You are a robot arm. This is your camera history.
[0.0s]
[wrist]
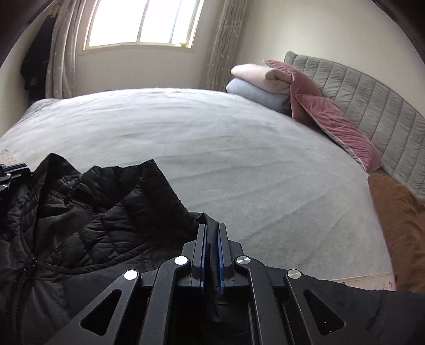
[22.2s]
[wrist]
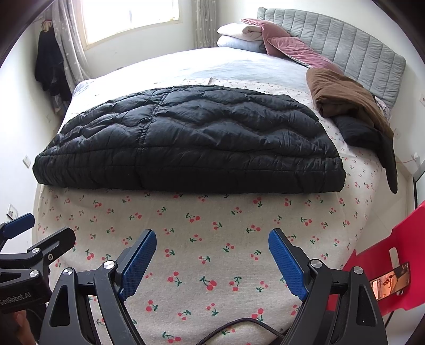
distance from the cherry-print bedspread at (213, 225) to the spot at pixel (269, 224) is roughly seven centimetres
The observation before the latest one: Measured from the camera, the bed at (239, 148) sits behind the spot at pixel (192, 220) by nineteen centimetres.
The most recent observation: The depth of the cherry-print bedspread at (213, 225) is twenty centimetres.
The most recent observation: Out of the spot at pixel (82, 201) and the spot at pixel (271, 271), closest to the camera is the spot at pixel (271, 271).
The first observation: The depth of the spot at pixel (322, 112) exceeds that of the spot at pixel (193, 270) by sixty-nine centimetres.
